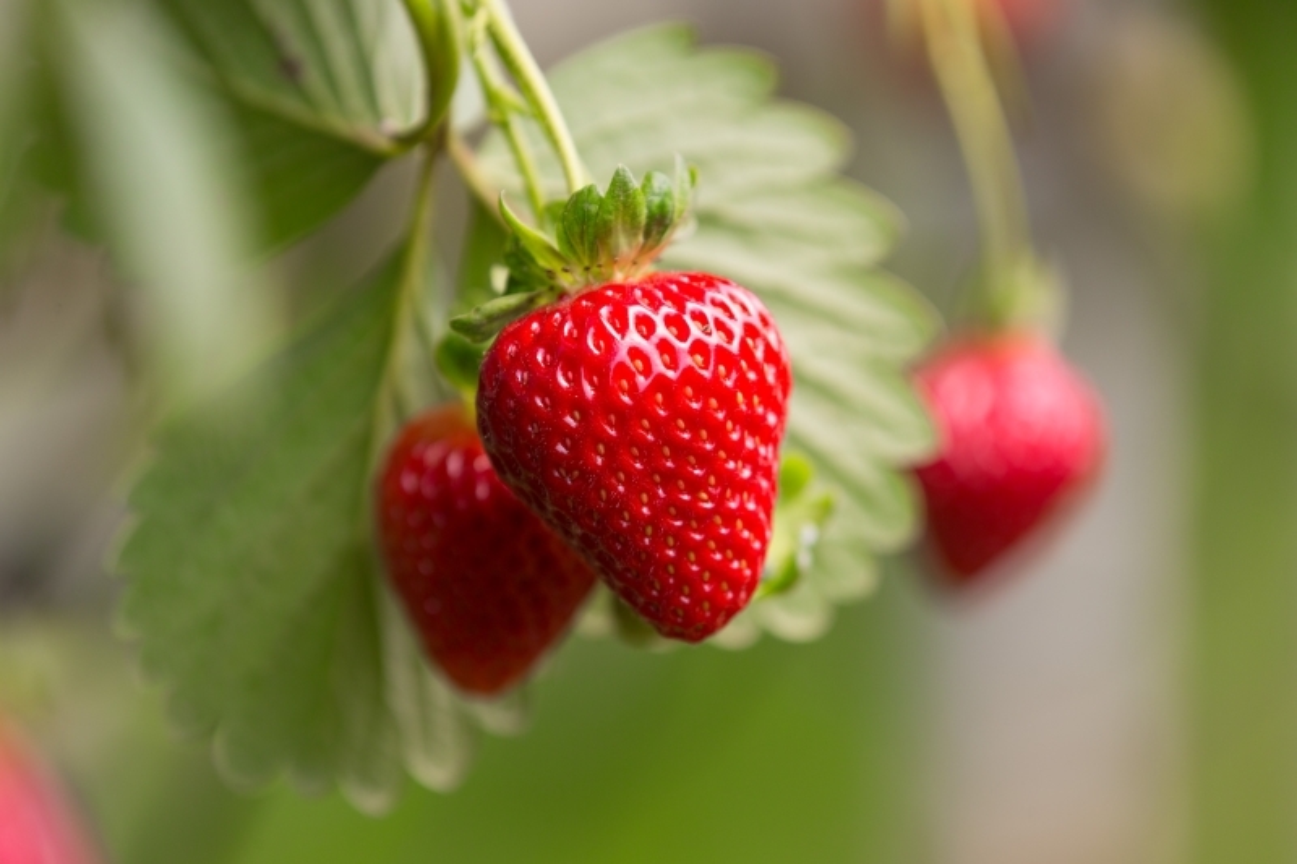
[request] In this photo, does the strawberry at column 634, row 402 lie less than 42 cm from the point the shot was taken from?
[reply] Yes.
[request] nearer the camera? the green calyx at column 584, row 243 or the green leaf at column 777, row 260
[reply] The green calyx.
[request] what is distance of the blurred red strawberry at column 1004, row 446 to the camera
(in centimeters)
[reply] Approx. 31.3 cm.
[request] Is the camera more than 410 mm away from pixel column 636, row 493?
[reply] No.
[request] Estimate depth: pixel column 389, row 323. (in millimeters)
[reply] Approx. 241 mm.
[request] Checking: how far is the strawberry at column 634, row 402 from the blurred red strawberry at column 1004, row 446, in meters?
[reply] Approx. 0.127 m.
